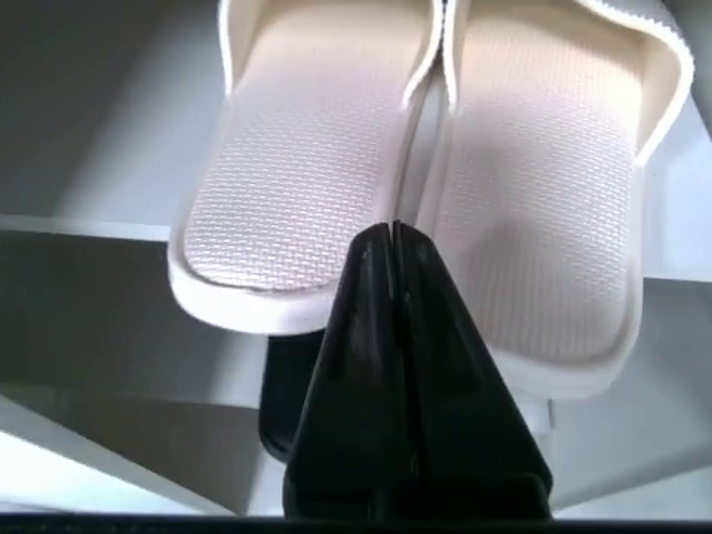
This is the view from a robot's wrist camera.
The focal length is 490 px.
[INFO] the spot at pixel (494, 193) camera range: 17.9 cm
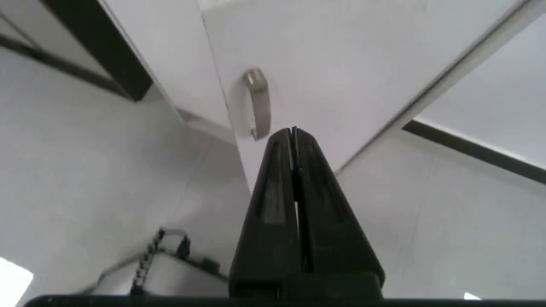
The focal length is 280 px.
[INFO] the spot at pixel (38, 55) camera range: 104.0 cm
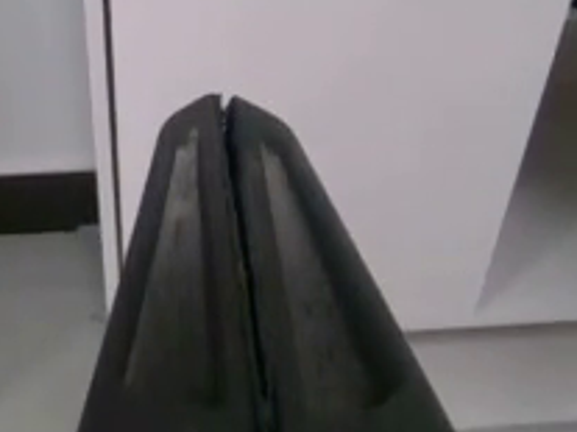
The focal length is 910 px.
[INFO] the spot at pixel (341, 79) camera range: 49.5 cm
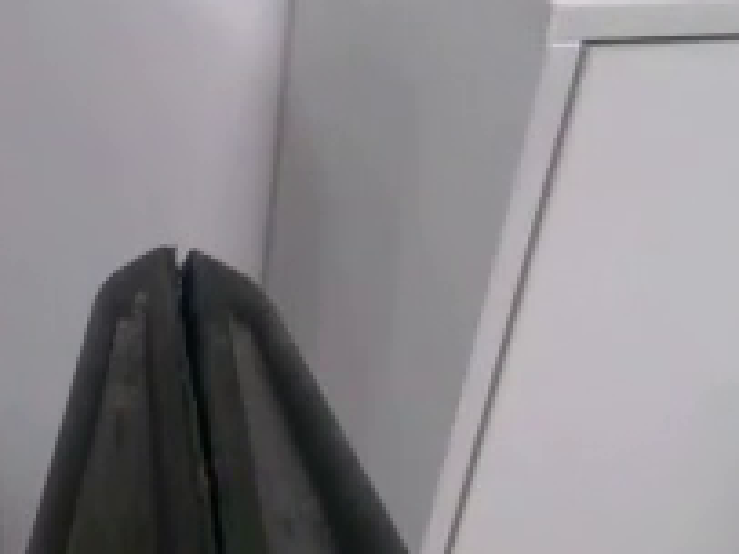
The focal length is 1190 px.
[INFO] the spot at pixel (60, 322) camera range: 67.0 cm
